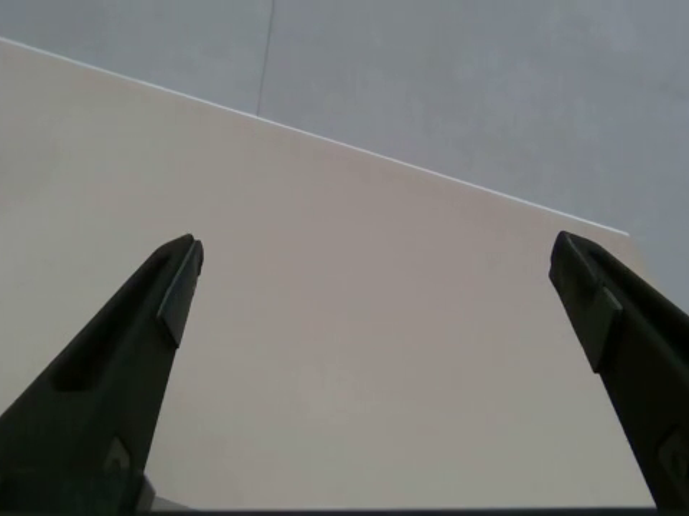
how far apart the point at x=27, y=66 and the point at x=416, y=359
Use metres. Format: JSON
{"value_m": 0.561}

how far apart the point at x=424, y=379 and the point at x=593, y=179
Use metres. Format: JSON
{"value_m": 0.481}

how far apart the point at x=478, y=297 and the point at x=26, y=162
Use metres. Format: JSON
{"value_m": 0.434}

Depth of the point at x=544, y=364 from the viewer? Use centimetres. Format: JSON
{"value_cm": 39.0}

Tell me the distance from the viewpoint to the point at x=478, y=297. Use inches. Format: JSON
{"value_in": 16.9}

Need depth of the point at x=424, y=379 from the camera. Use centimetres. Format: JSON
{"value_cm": 35.6}

